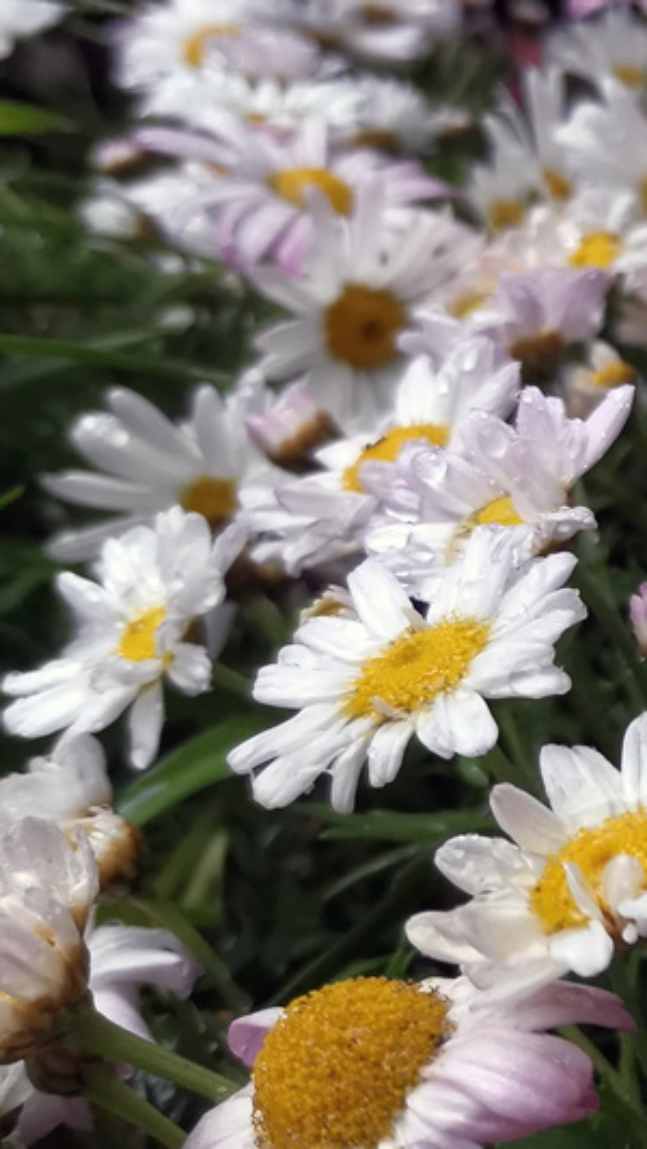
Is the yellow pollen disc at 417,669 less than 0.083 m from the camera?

No

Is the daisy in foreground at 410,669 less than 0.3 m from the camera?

Yes

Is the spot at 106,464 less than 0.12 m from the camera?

No

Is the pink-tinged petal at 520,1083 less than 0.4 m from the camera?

Yes

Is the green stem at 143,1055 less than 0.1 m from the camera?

No

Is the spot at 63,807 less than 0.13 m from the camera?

No

